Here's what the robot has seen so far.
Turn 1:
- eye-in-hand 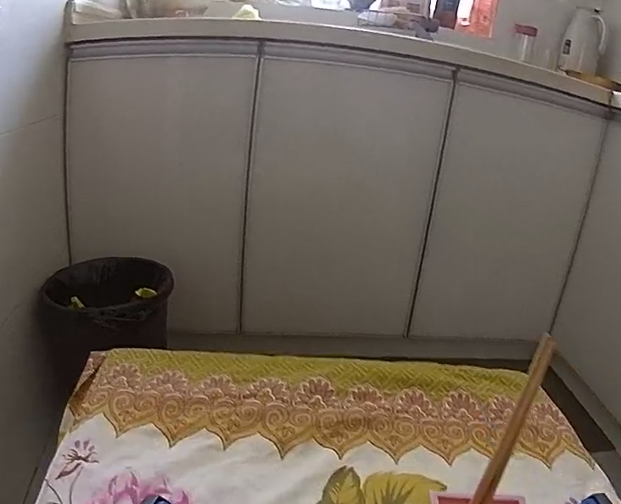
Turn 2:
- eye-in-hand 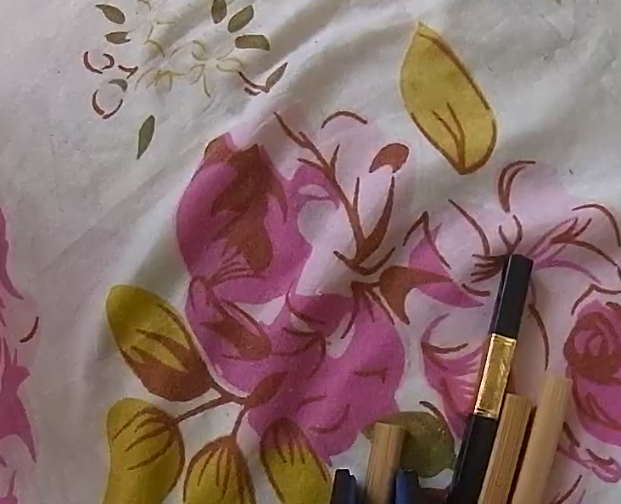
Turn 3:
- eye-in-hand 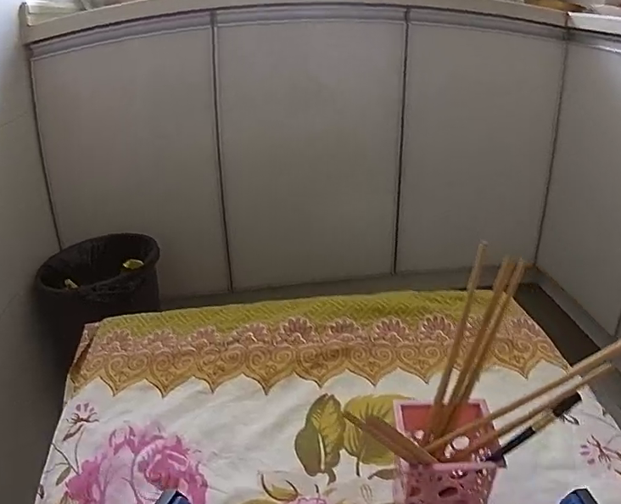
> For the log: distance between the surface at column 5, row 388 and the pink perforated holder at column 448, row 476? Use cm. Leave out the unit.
75.3
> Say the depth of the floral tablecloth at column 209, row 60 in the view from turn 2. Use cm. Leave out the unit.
15.6
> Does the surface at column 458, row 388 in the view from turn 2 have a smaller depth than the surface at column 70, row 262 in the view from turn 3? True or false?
true
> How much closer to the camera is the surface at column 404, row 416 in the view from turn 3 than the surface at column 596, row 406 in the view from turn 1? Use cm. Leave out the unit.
69.4
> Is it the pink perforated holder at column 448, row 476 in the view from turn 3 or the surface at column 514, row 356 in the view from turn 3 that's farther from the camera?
surface at column 514, row 356 in the view from turn 3
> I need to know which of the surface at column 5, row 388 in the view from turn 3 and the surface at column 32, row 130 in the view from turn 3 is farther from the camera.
surface at column 32, row 130 in the view from turn 3
